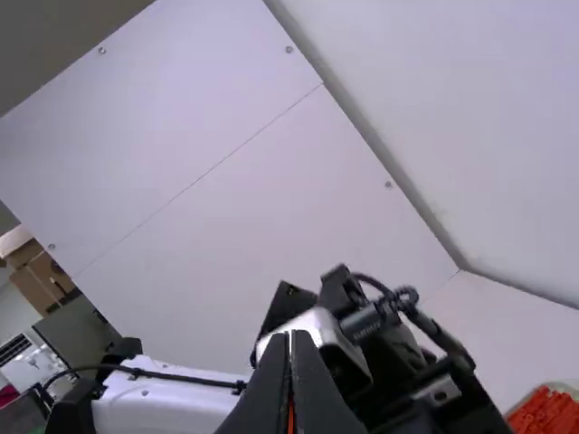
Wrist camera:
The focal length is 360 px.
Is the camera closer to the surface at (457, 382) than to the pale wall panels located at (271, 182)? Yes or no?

Yes.

